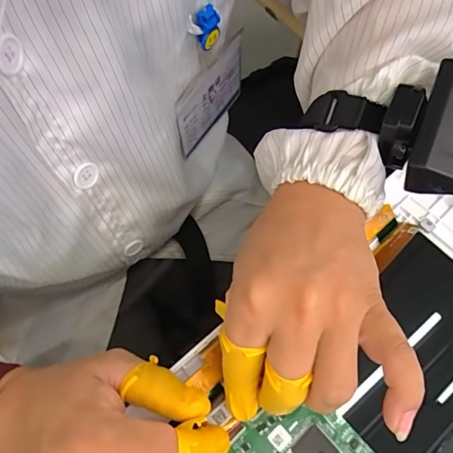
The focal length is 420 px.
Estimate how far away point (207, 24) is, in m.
0.295
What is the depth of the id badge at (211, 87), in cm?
36.4
